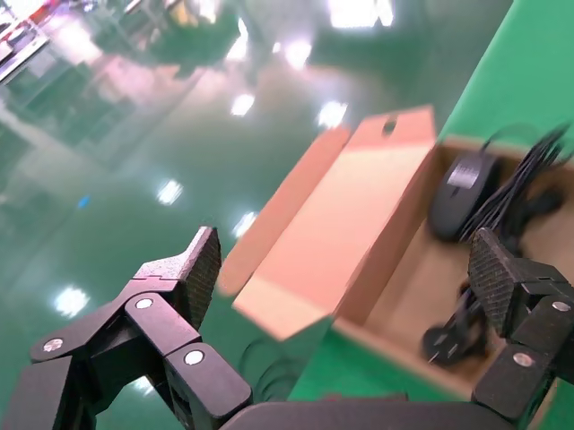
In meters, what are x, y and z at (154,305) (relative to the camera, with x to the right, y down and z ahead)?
(-0.036, 0.025, 0.109)

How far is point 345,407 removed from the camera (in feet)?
0.23

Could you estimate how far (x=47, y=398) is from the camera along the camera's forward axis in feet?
0.27

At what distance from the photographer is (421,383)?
33.4cm

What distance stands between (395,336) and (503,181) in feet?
0.62

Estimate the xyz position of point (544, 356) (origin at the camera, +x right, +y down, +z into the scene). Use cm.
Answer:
(5.6, 3.1, 7.9)

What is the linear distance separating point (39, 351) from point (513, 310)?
13.0 cm

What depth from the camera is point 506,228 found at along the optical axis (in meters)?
0.35

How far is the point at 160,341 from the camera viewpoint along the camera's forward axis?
94mm

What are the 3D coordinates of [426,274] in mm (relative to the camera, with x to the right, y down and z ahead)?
(142, 61, 386)

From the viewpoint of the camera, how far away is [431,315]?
36.2 cm

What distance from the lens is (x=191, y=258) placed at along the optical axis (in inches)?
5.27

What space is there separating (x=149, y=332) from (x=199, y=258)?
0.04 m

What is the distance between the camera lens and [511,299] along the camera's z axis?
11.4 cm

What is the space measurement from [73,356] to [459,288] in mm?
341

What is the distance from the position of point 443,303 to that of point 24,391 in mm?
349

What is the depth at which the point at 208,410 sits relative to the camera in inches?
2.91

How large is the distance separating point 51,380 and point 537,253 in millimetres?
382
